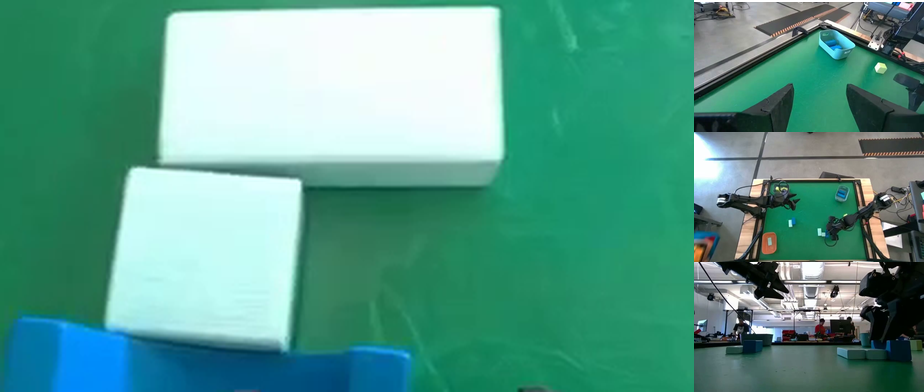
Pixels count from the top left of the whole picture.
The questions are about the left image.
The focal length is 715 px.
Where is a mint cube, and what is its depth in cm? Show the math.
Location: (204, 260)
Edge pixels: (116, 247), (296, 267)
Size in pixels = √((296 − 116)² + (267 − 247)²) = 181 px
Real size ≈ 3.1 cm
Distance from the camera = focal length × real size / size in pixels = 715 × 3.1 / 181 = 12.2 cm
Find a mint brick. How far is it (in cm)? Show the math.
Location: (330, 94)
Edge pixels: (161, 97), (502, 97)
Size in pixels = 502 − 161 = 341 px
Real size ≈ 6.2 cm
Distance from the camera = focal length × real size / size in pixels = 715 × 6.2 / 341 = 13.0 cm
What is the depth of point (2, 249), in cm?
14.0
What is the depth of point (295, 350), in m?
0.135
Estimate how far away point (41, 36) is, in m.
0.146
